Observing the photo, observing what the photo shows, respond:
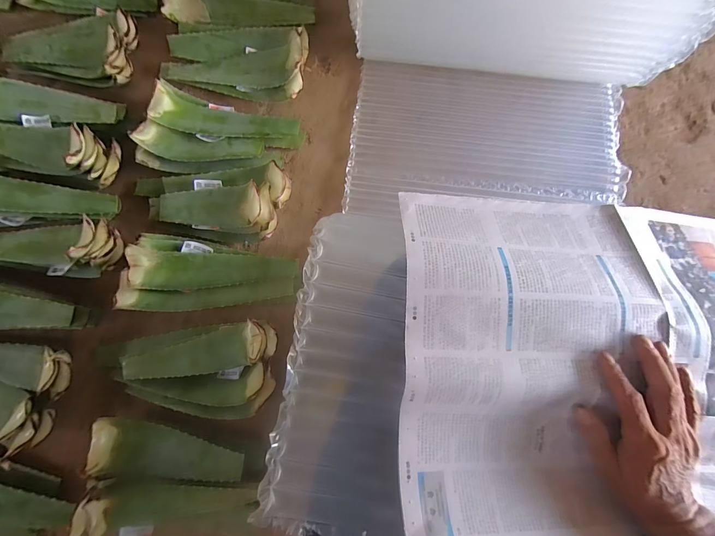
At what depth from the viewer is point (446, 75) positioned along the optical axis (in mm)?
1023

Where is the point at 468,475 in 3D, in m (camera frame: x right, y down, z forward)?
(0.112, 0.211, 0.318)

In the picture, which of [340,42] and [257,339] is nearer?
[257,339]

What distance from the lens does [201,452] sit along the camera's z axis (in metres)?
0.733

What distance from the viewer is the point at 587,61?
907mm

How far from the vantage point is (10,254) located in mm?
783

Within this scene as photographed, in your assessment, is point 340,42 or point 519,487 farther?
point 340,42

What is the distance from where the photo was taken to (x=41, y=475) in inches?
29.53

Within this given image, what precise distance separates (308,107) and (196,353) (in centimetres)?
76.6

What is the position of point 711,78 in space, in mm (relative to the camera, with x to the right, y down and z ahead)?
(1104, -590, 978)

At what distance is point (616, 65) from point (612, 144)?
8.19 inches

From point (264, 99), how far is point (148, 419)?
91.8 cm

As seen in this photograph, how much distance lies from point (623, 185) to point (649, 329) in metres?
0.768

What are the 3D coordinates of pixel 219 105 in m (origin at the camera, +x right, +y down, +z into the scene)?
(-0.405, -0.475, 0.918)

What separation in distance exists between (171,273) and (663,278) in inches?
35.76

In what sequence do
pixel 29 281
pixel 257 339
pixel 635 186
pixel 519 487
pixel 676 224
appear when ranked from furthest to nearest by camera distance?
pixel 635 186
pixel 29 281
pixel 257 339
pixel 676 224
pixel 519 487

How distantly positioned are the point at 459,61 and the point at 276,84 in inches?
24.44

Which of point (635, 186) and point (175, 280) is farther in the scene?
point (635, 186)

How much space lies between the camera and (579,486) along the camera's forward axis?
1.065 feet

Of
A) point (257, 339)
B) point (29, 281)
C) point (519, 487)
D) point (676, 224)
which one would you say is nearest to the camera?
point (519, 487)

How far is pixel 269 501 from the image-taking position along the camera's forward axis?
0.973ft

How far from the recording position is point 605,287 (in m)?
0.331

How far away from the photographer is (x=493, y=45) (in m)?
1.006
